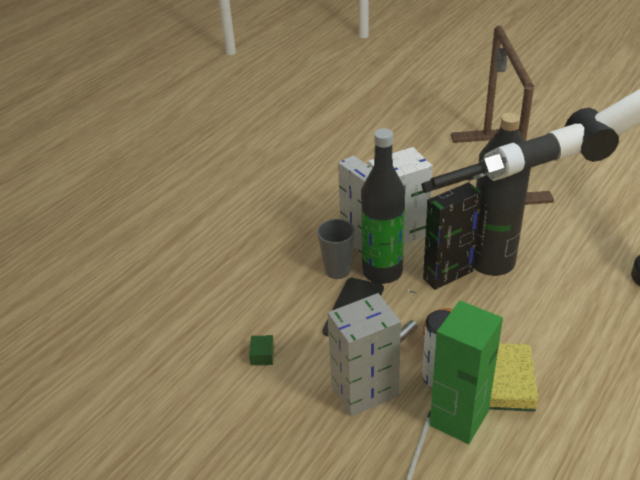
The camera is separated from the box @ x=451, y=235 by 1.34 m.
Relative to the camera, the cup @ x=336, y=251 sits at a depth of 1.38 m.
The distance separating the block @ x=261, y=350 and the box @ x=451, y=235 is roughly 0.38 m.
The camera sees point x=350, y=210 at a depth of 1.45 m.
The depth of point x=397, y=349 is 1.15 m.
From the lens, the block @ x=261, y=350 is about 1.28 m away.
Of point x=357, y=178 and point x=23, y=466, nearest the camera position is point x=23, y=466.
